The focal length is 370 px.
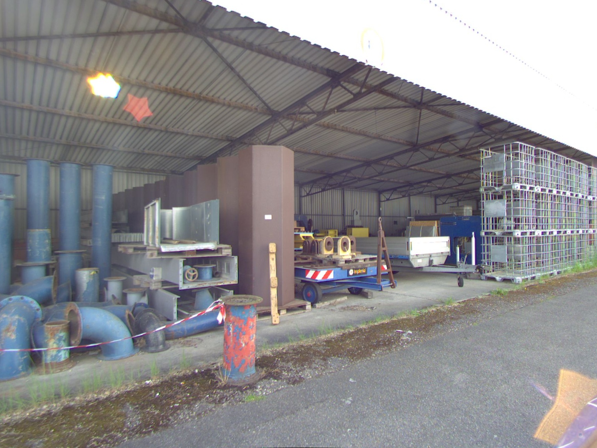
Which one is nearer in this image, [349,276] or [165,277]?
[165,277]

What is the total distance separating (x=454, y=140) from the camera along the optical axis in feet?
54.7

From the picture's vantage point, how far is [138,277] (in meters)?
6.04

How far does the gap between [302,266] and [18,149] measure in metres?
12.9

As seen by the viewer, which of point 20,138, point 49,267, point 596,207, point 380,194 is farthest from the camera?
point 380,194

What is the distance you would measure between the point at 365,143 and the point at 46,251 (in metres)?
13.0

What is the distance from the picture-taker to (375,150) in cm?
1733

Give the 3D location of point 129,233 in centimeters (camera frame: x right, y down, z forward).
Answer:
(-365, 21, 803)

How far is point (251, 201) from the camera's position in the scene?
19.6 ft

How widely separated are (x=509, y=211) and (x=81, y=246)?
34.7 feet

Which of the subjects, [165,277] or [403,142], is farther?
[403,142]

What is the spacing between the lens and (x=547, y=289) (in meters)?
8.40

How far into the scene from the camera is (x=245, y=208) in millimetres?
6138

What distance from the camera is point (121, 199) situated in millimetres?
13059

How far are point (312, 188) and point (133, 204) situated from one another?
1374 cm

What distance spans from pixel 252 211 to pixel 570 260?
12493mm

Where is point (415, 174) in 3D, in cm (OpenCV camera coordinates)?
(751, -303, 2364)

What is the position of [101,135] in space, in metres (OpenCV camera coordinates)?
(-6.82, -2.96, 12.85)

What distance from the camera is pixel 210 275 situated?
18.2ft

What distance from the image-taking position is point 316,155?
17436 mm

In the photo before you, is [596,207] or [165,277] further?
[596,207]

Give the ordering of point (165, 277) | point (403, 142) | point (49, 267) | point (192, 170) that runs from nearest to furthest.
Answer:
point (165, 277) < point (49, 267) < point (192, 170) < point (403, 142)

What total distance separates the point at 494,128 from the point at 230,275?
13016 mm
